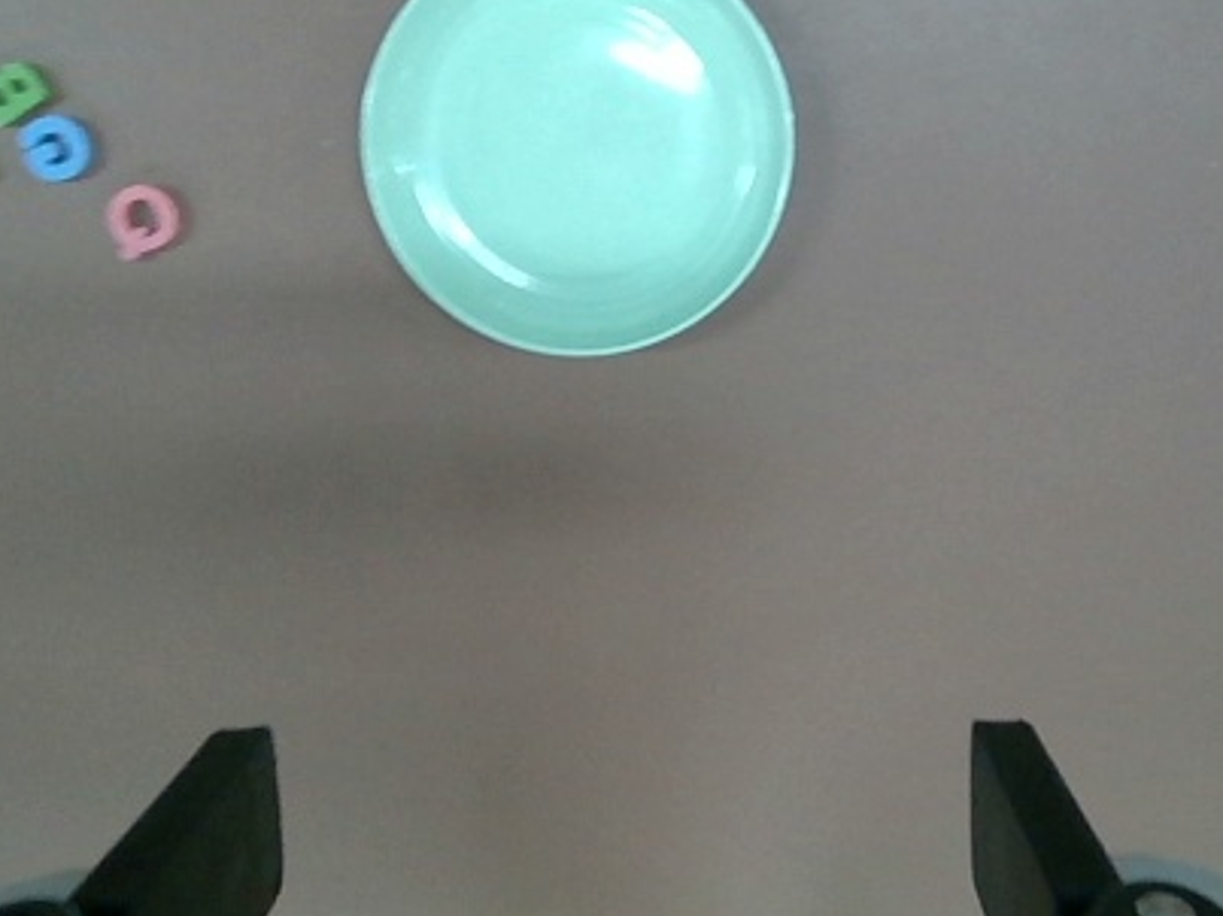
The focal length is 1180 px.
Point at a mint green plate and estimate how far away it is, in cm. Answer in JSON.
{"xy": [578, 131], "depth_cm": 56.2}
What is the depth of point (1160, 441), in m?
0.587
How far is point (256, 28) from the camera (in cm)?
55.8
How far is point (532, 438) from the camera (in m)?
0.592
